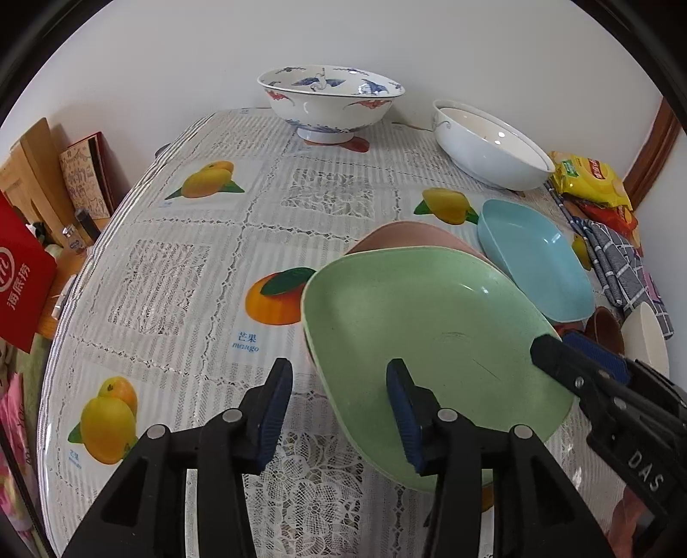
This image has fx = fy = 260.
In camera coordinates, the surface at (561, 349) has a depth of 9.8 cm.
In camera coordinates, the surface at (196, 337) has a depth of 15.2 cm.
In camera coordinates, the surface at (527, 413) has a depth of 10.8 cm.
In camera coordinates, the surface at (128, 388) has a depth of 12.6 cm.
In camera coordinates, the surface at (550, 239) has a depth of 23.1 cm.
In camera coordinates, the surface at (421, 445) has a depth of 6.9 cm.
